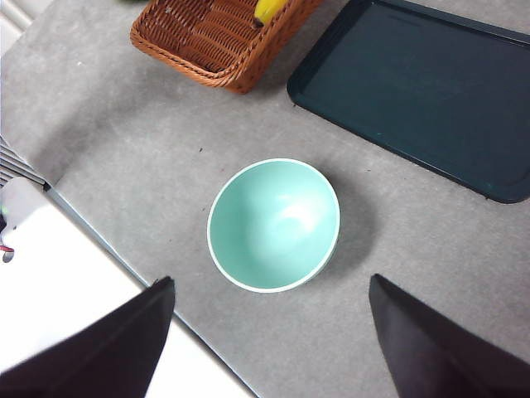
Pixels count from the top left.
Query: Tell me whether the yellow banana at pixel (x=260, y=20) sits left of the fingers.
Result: yes
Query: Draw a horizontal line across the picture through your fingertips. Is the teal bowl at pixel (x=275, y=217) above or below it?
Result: above
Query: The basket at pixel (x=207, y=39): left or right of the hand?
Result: left
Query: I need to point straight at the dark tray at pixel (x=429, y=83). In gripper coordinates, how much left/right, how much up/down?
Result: right 6.2 in, up 1.7 in
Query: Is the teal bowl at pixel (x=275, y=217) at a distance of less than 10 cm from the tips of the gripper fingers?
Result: no
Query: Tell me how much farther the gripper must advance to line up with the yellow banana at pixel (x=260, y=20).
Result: about 14.5 in
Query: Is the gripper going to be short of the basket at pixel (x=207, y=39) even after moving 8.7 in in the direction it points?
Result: yes
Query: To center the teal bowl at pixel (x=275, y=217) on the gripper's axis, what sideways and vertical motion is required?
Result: right 0.1 in, down 3.2 in
